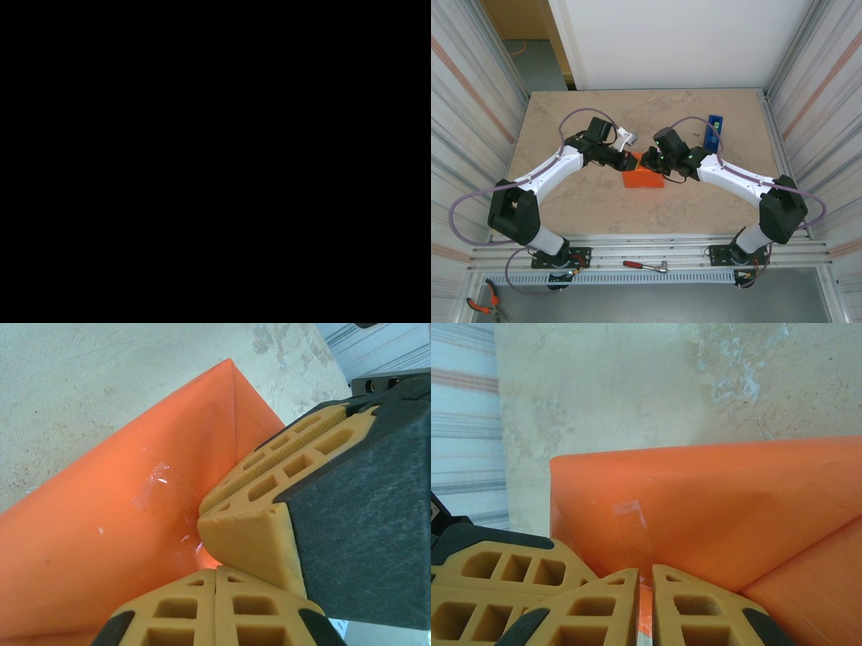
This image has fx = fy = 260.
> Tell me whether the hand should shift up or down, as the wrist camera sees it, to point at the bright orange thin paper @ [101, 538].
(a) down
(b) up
(b) up
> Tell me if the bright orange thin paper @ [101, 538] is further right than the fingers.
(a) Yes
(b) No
(b) No
